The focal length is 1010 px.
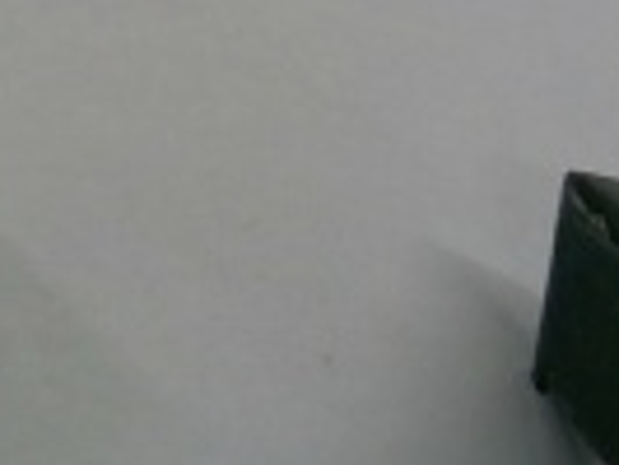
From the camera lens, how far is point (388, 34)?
131mm

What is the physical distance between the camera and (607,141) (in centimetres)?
13.0

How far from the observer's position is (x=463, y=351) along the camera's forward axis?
0.12m

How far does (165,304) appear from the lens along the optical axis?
110 millimetres

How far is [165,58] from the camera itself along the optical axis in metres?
0.12

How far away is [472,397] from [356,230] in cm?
2.2

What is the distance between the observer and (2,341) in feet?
0.34

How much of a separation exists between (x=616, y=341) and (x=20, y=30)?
0.08 m

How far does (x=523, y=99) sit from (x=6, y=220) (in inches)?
2.54

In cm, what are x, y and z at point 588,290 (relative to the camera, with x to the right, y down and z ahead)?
(2.3, 0.5, 9.1)

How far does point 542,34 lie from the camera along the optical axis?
135 mm

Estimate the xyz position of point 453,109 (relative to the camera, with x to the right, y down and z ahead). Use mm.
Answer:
(17, -15, 128)

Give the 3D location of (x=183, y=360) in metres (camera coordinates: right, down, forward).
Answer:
(-0.014, 0.014, 0.108)

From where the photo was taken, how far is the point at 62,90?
0.393 feet

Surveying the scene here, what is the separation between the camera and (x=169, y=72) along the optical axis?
123 mm

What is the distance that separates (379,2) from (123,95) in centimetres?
3.6
